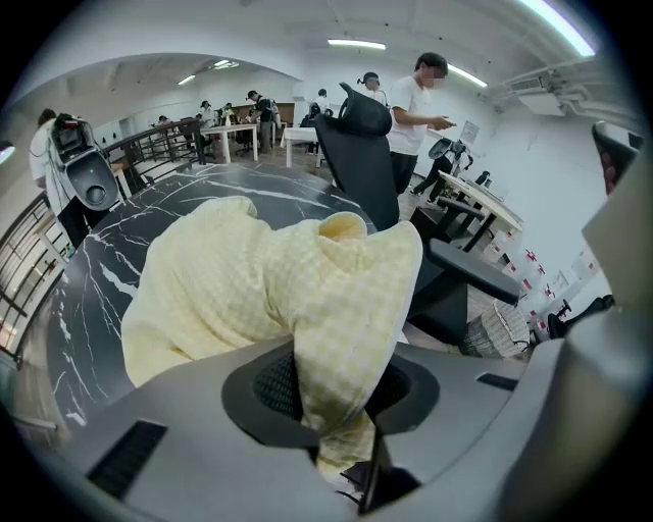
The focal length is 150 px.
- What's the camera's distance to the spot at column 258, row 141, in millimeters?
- about 3701 mm
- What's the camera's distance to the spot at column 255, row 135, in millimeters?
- about 2743 mm
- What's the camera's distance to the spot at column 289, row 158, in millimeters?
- about 2122 mm
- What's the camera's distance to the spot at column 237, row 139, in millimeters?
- about 3344 mm
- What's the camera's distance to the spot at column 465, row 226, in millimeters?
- about 1106 mm
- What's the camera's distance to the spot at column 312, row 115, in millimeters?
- about 4075 mm
